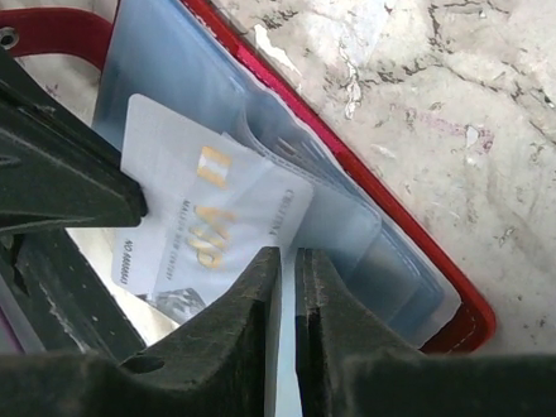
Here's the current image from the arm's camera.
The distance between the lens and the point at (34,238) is 34.7 centimeters.
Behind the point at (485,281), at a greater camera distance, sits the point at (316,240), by 2.4 centimeters.
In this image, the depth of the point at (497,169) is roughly 11.3 centimeters.
